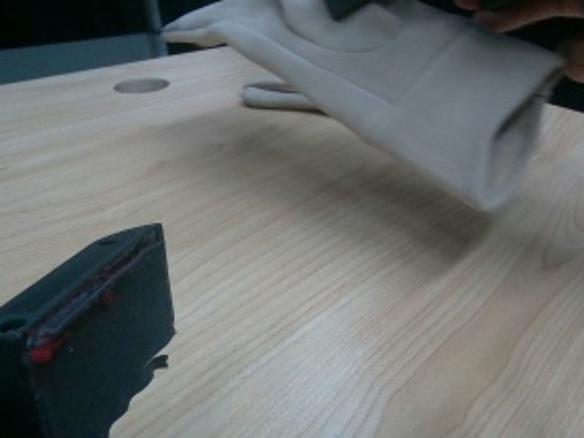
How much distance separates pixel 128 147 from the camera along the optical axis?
0.32 metres

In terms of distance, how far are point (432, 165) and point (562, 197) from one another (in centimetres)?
12.2

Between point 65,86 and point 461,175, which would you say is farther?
point 65,86

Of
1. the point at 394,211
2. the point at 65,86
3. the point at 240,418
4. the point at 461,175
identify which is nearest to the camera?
the point at 240,418

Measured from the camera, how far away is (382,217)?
238 mm

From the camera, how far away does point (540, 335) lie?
0.16 metres

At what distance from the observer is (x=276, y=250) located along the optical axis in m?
0.22

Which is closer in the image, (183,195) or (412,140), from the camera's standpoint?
(412,140)

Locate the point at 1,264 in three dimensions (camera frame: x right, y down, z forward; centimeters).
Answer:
(-13.0, 2.1, 21.4)

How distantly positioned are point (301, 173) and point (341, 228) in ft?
0.22

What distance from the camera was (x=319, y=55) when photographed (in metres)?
0.22

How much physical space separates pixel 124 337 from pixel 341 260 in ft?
0.45

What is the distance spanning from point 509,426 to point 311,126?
26.2 centimetres

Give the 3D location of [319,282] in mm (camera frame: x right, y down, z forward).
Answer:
(13, 28, 195)

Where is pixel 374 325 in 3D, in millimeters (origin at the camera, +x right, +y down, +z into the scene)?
(33, 42, 172)

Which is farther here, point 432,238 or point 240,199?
point 240,199

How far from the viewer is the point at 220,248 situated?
219 mm

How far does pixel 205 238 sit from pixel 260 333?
0.07m

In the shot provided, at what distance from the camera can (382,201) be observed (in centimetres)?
25.2

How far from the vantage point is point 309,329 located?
0.17 m

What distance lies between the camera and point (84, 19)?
4.025ft

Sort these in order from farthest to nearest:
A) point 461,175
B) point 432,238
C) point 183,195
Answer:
point 183,195 > point 432,238 > point 461,175
